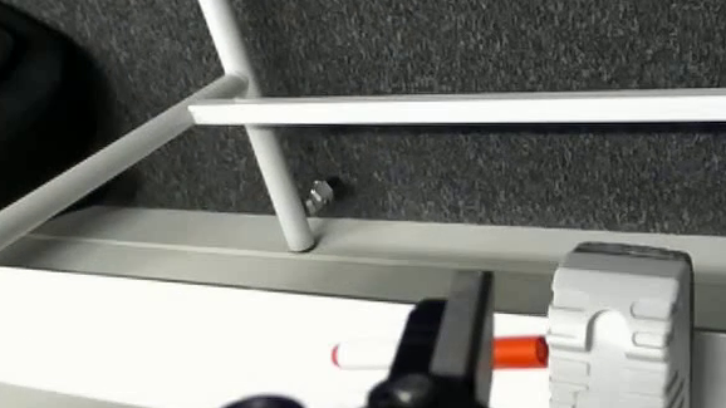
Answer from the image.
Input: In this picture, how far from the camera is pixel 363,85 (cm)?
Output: 134.2 centimetres, roughly.
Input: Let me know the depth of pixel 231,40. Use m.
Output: That's 1.314 metres.
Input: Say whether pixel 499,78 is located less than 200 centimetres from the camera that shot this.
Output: Yes
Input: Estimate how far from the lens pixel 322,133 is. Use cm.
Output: It's about 141.0 centimetres away.
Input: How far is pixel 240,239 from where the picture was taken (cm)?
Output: Maybe 149.8 centimetres.
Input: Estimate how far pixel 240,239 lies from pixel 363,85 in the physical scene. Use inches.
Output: It's about 13.1 inches.
